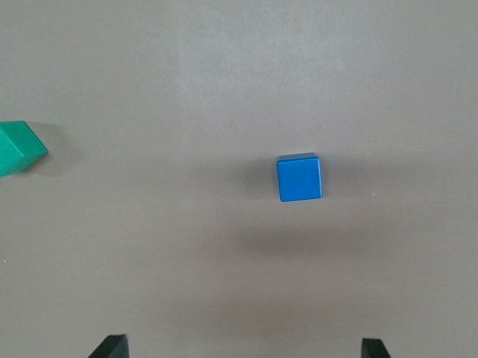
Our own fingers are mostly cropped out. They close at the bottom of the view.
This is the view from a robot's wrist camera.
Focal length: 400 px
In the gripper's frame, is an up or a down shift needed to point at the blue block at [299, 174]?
up

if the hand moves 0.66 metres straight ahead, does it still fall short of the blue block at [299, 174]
no

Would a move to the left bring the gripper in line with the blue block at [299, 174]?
no

